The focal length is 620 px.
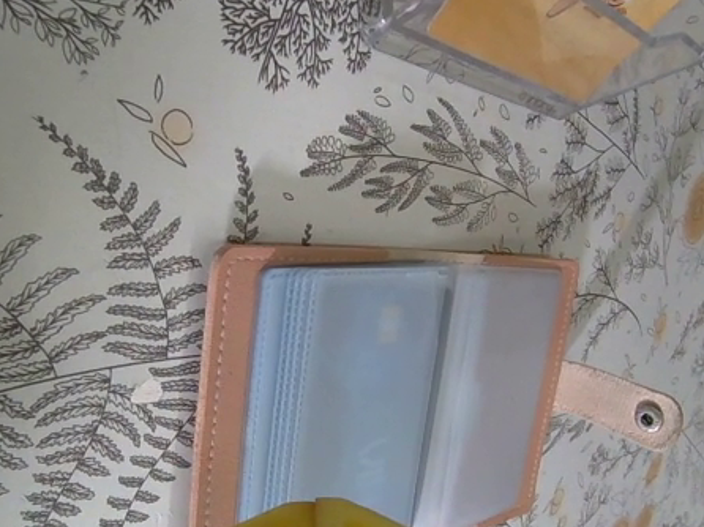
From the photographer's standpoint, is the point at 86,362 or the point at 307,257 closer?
the point at 86,362

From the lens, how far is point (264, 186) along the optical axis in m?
0.147

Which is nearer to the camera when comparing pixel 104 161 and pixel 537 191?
pixel 104 161

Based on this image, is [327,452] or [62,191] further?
[327,452]

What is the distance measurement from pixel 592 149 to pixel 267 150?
6.32 inches

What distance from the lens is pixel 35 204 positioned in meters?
0.111

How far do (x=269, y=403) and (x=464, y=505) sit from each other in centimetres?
10.5

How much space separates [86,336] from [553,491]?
0.809 ft

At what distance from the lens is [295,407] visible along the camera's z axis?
0.483ft

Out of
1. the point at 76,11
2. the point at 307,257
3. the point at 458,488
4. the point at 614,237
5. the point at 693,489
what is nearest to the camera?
the point at 76,11

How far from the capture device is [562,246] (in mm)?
254

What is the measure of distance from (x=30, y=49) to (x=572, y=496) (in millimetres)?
305

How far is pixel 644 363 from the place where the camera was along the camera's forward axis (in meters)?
0.342

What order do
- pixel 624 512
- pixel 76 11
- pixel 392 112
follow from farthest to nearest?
pixel 624 512
pixel 392 112
pixel 76 11

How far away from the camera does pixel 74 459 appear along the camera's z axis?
0.406ft

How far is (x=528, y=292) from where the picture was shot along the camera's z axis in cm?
22.0

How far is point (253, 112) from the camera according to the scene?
14.1cm

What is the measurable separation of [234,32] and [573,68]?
11.8cm

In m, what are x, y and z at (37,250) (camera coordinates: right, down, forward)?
(-0.060, -0.003, 0.112)

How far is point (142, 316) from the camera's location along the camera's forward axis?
5.10 inches

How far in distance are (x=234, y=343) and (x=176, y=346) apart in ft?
0.043

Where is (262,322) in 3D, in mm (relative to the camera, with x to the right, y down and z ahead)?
(-21, 14, 141)

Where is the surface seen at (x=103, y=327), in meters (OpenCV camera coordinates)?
(-0.052, 0.013, 0.124)
